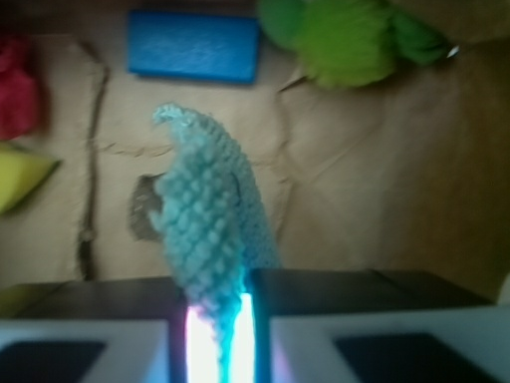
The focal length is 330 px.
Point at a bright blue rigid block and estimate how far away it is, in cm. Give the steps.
Position in the image: (181, 45)
Endpoints: (127, 41), (256, 51)
Span in pixels = sqrt((256 - 127)**2 + (51 - 41)**2) = 129 px
Actual span ~ 6.1 cm
Depth = focal length * actual span / span in pixels = 330 * 6.1 / 129 = 15.6 cm
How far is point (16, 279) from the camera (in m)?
0.182
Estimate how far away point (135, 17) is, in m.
0.152
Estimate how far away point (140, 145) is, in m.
0.179
